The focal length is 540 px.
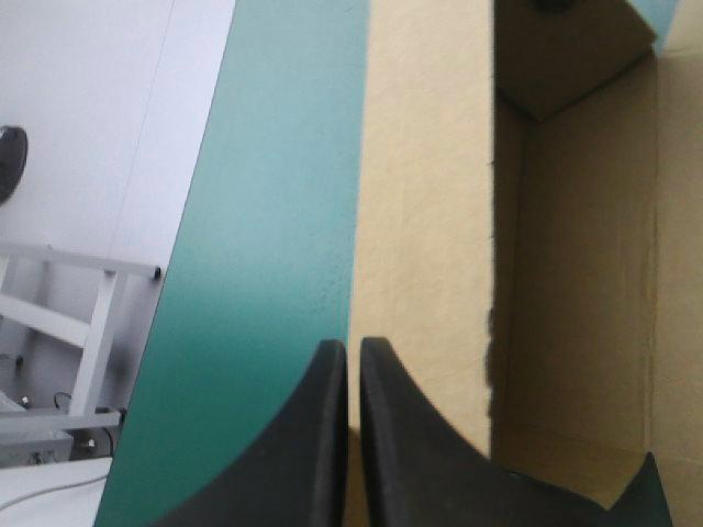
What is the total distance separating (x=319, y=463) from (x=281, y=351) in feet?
1.628

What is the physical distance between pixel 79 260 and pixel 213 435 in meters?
1.654

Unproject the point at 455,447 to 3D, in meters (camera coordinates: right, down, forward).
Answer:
(0.015, 0.029, 0.075)

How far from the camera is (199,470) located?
1.926ft

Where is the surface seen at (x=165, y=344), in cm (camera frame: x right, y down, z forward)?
(-22.4, 13.3, 67.4)

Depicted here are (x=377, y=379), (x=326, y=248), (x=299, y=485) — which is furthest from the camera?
(x=326, y=248)

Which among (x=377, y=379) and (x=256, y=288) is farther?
(x=256, y=288)

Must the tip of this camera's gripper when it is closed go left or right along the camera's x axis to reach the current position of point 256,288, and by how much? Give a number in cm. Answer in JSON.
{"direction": "left", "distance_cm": 10.2}

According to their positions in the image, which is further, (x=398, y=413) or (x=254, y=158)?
(x=254, y=158)

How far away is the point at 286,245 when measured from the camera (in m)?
0.585

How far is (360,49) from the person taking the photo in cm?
58.3

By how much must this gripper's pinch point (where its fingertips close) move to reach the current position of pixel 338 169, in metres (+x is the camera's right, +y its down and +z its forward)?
(-0.010, -0.101, 0.444)

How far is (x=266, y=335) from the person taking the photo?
1.881 feet

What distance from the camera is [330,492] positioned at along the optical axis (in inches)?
2.61

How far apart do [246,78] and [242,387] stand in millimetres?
381

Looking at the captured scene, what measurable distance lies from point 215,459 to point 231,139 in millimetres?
374

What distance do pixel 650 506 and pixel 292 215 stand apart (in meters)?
0.401

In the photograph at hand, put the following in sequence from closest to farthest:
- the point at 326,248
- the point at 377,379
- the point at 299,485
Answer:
the point at 299,485, the point at 377,379, the point at 326,248

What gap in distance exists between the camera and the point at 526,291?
398 millimetres

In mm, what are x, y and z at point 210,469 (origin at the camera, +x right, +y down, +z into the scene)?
(-144, 247, 579)

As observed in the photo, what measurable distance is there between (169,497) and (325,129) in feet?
1.447

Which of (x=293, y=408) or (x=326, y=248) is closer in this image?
(x=293, y=408)

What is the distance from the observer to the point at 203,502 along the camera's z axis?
63 millimetres

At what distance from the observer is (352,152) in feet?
1.833

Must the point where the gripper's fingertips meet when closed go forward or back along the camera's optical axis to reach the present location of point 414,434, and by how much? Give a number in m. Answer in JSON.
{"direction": "back", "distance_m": 0.041}

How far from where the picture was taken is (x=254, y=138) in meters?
0.659

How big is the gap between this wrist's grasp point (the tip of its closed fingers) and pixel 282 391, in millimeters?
445
